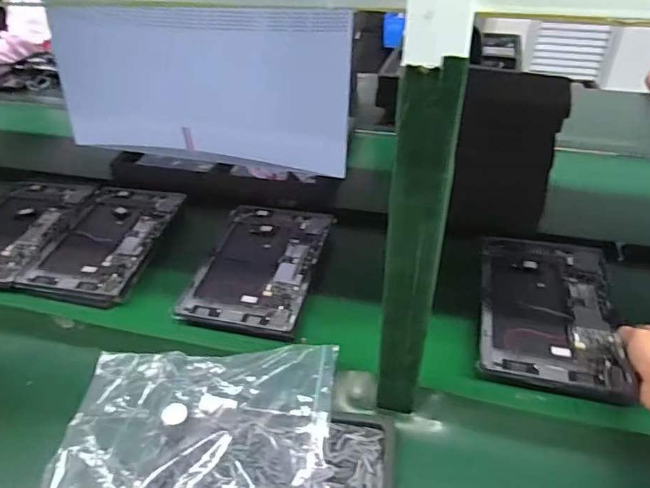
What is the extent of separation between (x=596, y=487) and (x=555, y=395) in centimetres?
9.9

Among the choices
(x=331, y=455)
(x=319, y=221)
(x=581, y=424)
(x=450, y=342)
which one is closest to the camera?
(x=331, y=455)

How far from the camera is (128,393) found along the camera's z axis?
0.582 meters

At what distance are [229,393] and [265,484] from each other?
0.345 feet

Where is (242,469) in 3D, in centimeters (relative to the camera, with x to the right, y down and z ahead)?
(-8.0, 21.8, 49.0)

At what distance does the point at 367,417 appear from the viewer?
562 mm

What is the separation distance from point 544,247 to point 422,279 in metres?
0.414

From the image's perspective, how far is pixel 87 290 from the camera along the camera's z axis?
0.715 metres

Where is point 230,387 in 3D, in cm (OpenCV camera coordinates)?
(-10.4, 15.8, 55.6)

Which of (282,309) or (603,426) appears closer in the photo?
(603,426)

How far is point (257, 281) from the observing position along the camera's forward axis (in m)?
0.723

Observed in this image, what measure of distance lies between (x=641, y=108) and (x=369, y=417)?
125.3 centimetres

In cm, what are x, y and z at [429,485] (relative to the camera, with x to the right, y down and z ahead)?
(12.6, 29.0, 61.3)

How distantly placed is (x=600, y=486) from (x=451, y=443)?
159 mm

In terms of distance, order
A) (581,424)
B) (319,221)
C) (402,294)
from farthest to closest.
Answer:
1. (319,221)
2. (581,424)
3. (402,294)

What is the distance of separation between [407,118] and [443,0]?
77mm

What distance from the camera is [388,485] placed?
493 mm

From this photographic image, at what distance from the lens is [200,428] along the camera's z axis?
53.4 centimetres

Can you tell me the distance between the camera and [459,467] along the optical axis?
0.616 meters

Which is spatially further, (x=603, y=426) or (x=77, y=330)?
(x=77, y=330)

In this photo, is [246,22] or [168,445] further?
[246,22]

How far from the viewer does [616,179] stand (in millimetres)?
1349

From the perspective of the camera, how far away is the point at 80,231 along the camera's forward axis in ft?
2.685
